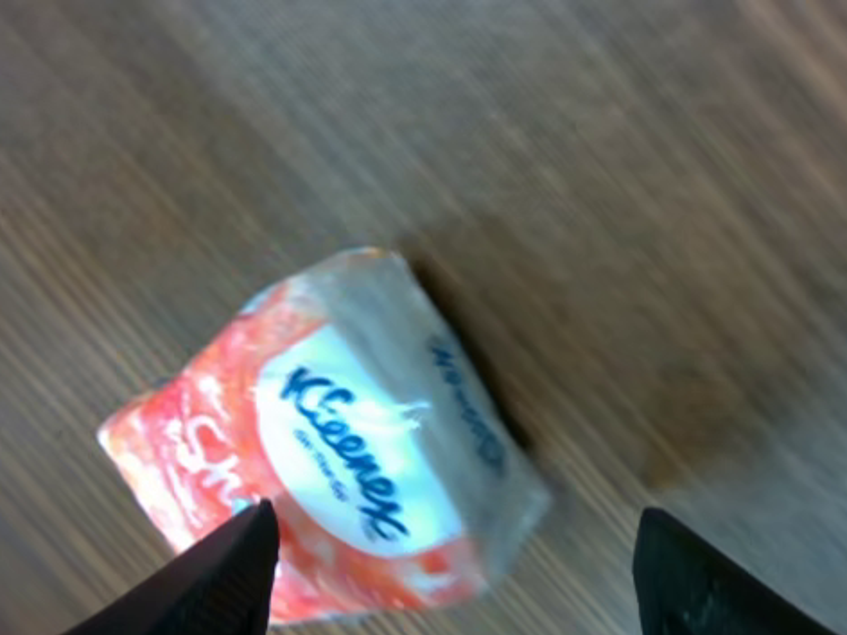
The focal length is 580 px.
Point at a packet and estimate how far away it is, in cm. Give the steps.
Position in the image: (323, 415)
Edge pixels: (231, 321), (420, 607)
Span in the image = sqrt((420 - 231)^2 + (607 - 321)^2) = 343 px
Physical span ≈ 5.3 cm
Depth = focal length * physical span / span in the image = 580 * 5.3 / 343 = 9.0 cm
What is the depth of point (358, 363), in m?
0.082
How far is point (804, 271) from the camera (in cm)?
8.0
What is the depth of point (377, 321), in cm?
8.6
